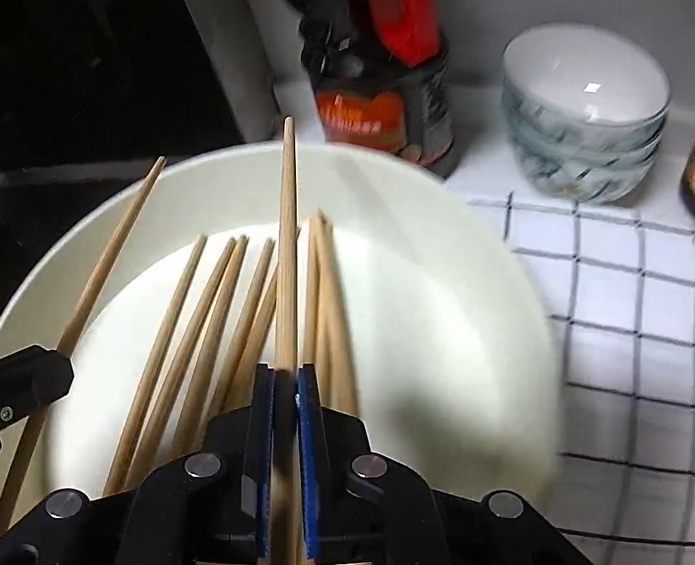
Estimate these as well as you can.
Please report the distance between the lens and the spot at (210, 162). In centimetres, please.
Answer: 25cm
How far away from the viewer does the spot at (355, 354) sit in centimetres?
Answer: 22cm
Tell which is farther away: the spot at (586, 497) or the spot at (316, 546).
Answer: the spot at (586, 497)
